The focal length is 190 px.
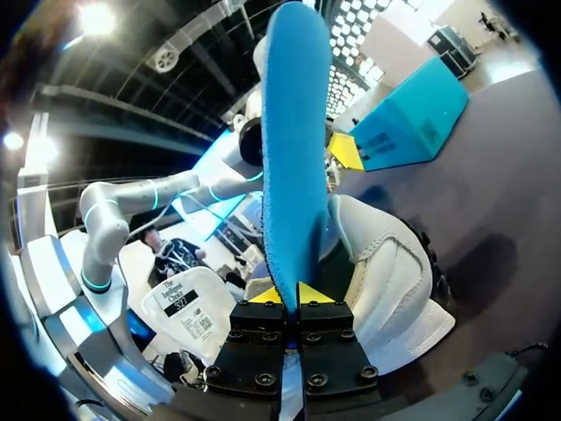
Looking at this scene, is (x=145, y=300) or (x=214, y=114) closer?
(x=145, y=300)

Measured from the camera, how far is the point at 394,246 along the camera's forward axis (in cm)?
9.6

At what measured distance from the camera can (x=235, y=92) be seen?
4873 mm

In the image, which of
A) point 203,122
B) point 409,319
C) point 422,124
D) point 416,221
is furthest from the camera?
point 203,122

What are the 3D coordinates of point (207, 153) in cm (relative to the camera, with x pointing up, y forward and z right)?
(63.8, 166.4, -87.3)

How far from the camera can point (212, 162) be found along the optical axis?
5.525 feet

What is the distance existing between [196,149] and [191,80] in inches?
101.96

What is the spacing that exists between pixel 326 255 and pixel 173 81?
5223 millimetres

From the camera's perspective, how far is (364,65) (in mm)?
4676

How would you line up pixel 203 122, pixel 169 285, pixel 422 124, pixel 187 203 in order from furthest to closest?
pixel 203 122 → pixel 187 203 → pixel 422 124 → pixel 169 285

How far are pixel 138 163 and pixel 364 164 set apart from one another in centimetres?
576.7

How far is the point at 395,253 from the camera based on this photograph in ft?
0.307

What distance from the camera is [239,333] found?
0.068 metres

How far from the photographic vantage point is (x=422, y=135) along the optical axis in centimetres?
25.0

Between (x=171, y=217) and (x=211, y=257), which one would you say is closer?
(x=211, y=257)

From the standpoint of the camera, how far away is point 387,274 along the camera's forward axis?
91mm

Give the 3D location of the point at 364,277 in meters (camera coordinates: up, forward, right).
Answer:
(-0.035, 0.095, 0.040)

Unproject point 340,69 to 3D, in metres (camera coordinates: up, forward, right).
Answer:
(5.769, 5.438, 1.885)

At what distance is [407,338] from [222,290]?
6.13 inches

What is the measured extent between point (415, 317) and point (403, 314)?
0.016m

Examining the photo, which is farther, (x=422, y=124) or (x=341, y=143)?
(x=422, y=124)

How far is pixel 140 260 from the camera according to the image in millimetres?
2415

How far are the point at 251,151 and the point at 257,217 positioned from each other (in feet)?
9.805
